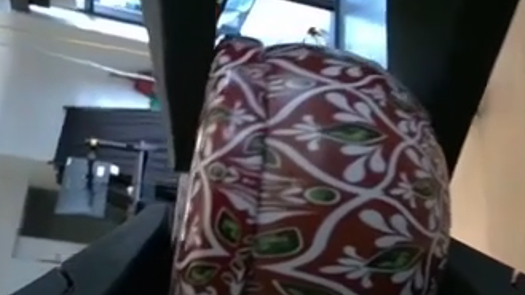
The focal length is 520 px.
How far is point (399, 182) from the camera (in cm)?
7.3
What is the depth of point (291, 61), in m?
0.084
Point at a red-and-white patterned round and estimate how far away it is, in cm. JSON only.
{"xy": [313, 227], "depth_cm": 7.0}
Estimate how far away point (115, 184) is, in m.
3.775
